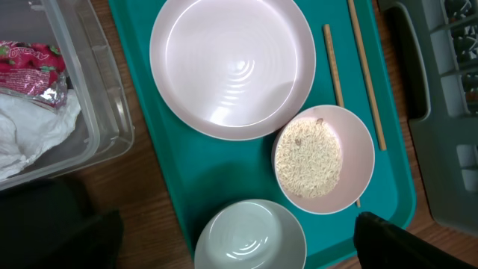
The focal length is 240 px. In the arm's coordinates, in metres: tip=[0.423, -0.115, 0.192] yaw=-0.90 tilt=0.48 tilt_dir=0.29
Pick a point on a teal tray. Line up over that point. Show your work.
Teal tray: pixel (218, 172)
Going straight down, the gripper lands at: (206, 161)
Error right in the picture ≈ 0.014 m
Error up in the picture ≈ -0.014 m
Picture right, in the arm's axes = (cos(yaw), sin(yaw)) = (cos(-0.90), sin(-0.90)) = (0.622, -0.783)
Picture up, in the arm's axes = (-sin(yaw), cos(yaw)) = (0.783, 0.622)
Move = error right * picture right + error up * picture up = 0.014 * (0.622, -0.783) + (-0.014) * (0.783, 0.622) = (-0.002, -0.020) m
Target = tip + move = (0.423, -0.115) + (-0.002, -0.020) = (0.421, -0.135) m
Distance to move = sqrt((-0.002)^2 + (-0.020)^2) = 0.02010 m
Already lined up (within 0.02 m)? 0.02010 >= 0.02, so no
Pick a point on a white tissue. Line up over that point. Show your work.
White tissue: pixel (35, 129)
Going straight down, the gripper lands at: (206, 161)
Error right in the picture ≈ -0.171 m
Error up in the picture ≈ 0.036 m
Picture right, in the arm's axes = (cos(yaw), sin(yaw)) = (cos(-0.90), sin(-0.90)) = (0.622, -0.783)
Picture up, in the arm's axes = (-sin(yaw), cos(yaw)) = (0.783, 0.622)
Move = error right * picture right + error up * picture up = -0.171 * (0.622, -0.783) + 0.036 * (0.783, 0.622) = (-0.078, 0.156) m
Target = tip + move = (0.423, -0.115) + (-0.078, 0.156) = (0.345, 0.041) m
Distance to move = sqrt((-0.078)^2 + 0.156^2) = 0.174 m
Already lined up (within 0.02 m)? 0.174 >= 0.02, so no
